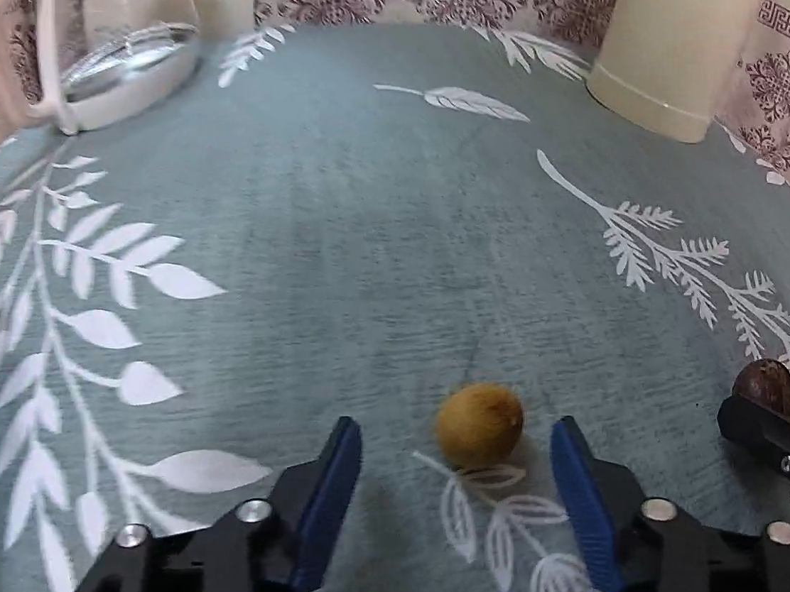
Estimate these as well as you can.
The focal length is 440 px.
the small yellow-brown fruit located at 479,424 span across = 1.0 in
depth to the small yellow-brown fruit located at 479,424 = 4.8 in
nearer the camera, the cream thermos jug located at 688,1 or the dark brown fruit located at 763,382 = the dark brown fruit
